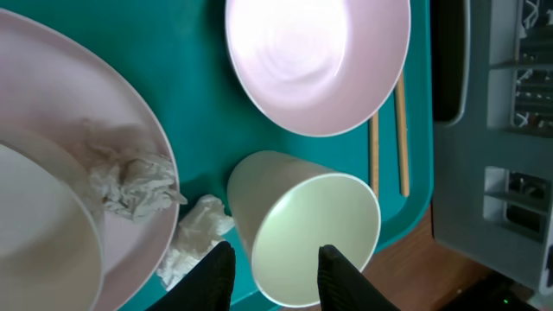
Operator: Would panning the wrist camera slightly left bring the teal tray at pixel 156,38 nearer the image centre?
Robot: Yes
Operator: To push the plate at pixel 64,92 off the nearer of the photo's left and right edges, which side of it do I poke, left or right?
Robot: Right
